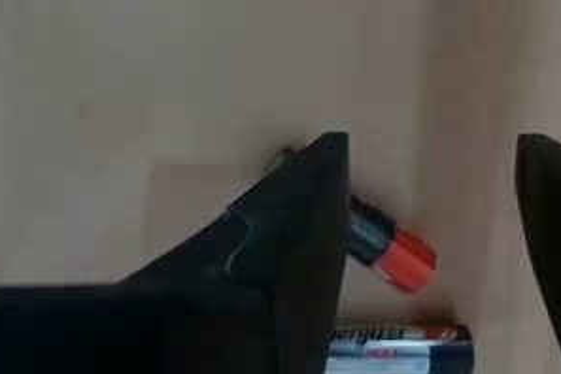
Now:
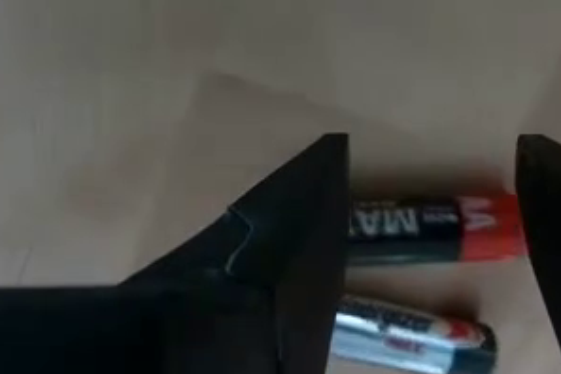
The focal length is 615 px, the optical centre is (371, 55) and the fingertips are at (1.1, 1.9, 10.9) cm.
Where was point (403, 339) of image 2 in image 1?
[380, 348]
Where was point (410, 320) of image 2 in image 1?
[385, 331]
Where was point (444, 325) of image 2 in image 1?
[418, 331]
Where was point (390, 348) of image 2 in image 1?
[370, 360]
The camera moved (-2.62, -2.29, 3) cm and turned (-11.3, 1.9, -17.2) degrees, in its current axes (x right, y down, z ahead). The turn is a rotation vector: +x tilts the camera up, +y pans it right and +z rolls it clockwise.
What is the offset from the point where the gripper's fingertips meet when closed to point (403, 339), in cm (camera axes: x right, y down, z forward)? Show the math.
In image 1: (380, 348)
Lens distortion: small
Corrected for the turn = (380, 348) rotated by (11.3, -1.9, 17.2) degrees = (296, 200)
Shift in y = 200 - 339 = -139 px
Pixels from centre = 200 - 55 = 145 px
Depth = (focal length * move down - pixels from centre * move ahead) / shift = (615 * (-2.29) - 145 * 3) / (-139) = (-1408.35 - 435) / (-139) = -1843.35 / (-139) = 13.3 cm
Right of the camera = (x - centre x) * depth / focal length = (403 - 371) * 13.3 / 615 = 0.7 cm
Down from the camera = (y - centre y) * depth / focal length = (339 - 55) * 13.3 / 615 = 6.1 cm
From the fingertips = (right, down, depth) - fingertips = (0.7, 6.1, 13.3) - (1.1, 1.9, 10.9) = (-0.4, 4.2, 2.4) cm
Between the fingers? no
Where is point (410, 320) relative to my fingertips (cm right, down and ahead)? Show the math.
In image 1: (385, 331)
Lens distortion: small
Corrected for the turn = (385, 331) rotated by (11.3, -1.9, 17.2) degrees = (305, 187)
Shift in y = 187 - 320 = -133 px
Pixels from centre = 187 - 55 = 132 px
Depth = (focal length * move down - pixels from centre * move ahead) / shift = (615 * (-2.29) - 132 * 3) / (-133) = (-1408.35 - 396) / (-133) = -1804.35 / (-133) = 13.6 cm
Right of the camera = (x - centre x) * depth / focal length = (410 - 371) * 13.6 / 615 = 0.9 cm
Down from the camera = (y - centre y) * depth / focal length = (320 - 55) * 13.6 / 615 = 5.9 cm
From the fingertips = (right, down, depth) - fingertips = (0.9, 5.9, 13.6) - (1.1, 1.9, 10.9) = (-0.2, 4.0, 2.7) cm
Between the fingers? no
